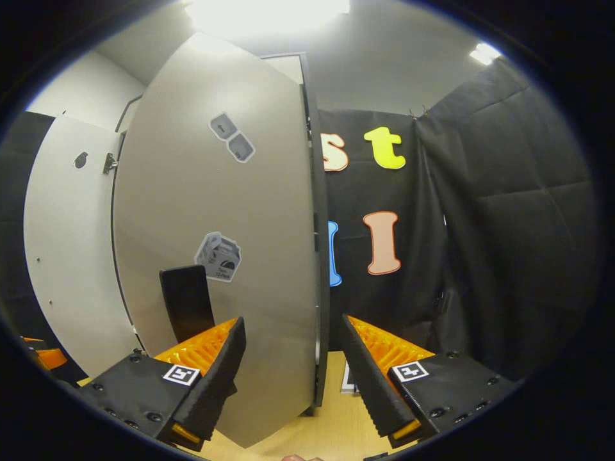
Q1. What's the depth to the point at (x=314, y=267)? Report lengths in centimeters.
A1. 27

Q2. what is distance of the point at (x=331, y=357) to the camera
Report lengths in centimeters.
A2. 71

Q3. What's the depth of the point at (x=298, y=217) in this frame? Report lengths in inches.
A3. 10

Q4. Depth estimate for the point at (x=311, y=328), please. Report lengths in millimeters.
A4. 272

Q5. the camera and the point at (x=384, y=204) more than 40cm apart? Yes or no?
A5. Yes.

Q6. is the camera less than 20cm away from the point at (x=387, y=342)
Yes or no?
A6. Yes.

